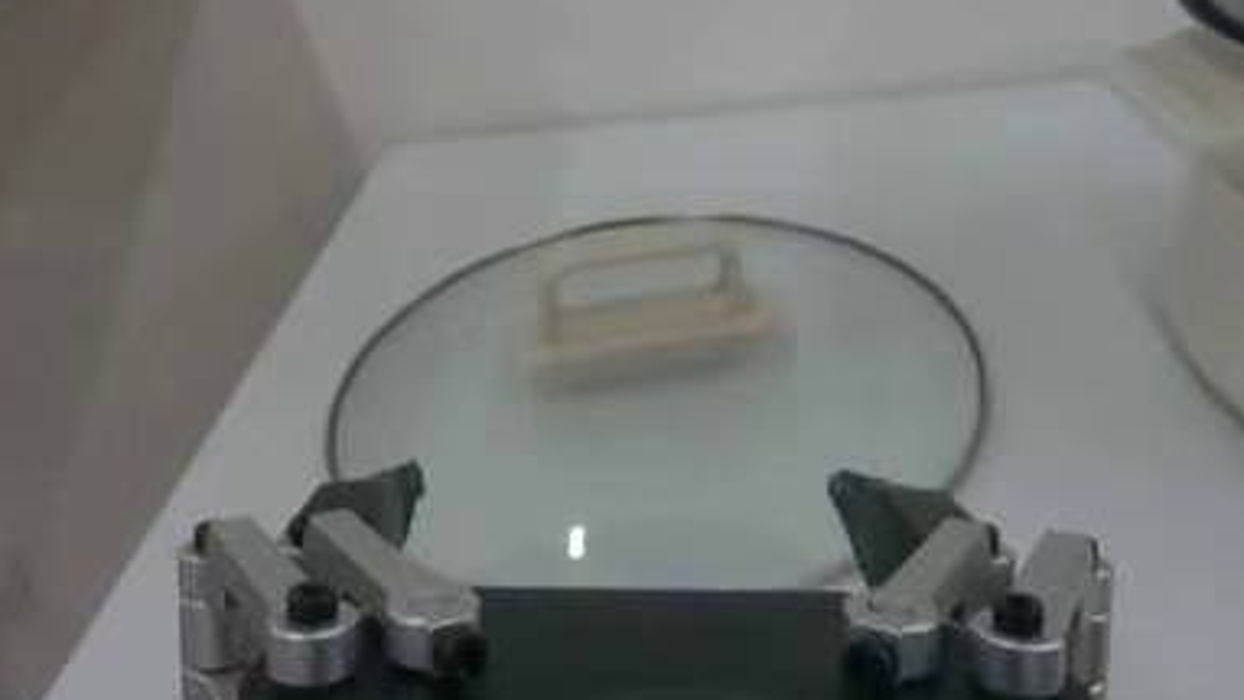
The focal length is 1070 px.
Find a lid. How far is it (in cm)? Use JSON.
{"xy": [636, 382], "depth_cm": 46.8}
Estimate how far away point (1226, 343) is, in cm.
38.9
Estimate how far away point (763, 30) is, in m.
0.704
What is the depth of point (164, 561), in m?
0.407
